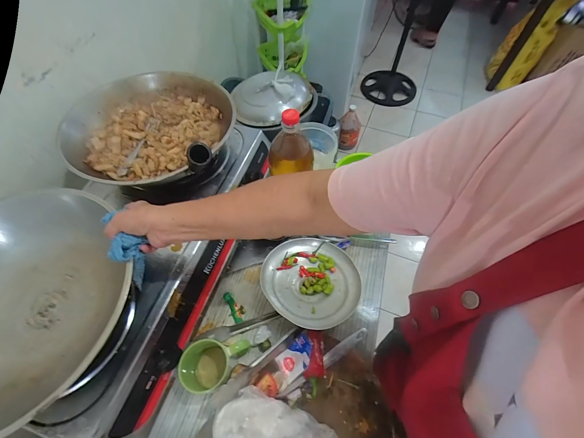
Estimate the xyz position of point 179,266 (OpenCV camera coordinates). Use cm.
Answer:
(-21.8, 9.3, 53.2)

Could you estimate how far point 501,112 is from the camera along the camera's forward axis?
0.620 feet

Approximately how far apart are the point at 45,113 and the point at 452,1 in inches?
94.99

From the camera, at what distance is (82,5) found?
1.114 metres

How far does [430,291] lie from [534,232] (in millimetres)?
122

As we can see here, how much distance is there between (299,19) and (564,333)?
1.353m

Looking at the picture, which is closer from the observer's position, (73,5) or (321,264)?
(321,264)

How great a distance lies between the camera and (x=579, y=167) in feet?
0.515

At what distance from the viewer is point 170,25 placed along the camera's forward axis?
3.840 ft

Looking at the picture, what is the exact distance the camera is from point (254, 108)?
3.093 feet

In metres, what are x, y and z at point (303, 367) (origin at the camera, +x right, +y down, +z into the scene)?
(0.021, 0.260, 0.479)

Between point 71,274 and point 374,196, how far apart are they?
537 mm

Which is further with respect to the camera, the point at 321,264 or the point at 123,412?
the point at 321,264

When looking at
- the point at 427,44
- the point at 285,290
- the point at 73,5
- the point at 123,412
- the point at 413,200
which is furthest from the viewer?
the point at 427,44

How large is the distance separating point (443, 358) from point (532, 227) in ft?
0.422

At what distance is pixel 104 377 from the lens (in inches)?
17.06

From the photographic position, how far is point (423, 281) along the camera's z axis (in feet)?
0.946

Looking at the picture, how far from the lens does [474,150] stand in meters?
0.200

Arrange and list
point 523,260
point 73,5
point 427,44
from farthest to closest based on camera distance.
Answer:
point 427,44 > point 73,5 > point 523,260

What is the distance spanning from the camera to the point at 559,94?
6.64 inches

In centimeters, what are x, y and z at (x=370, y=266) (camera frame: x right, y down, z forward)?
(19.3, 11.7, 67.1)

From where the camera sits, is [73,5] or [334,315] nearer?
[334,315]

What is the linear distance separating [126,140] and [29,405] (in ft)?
1.565
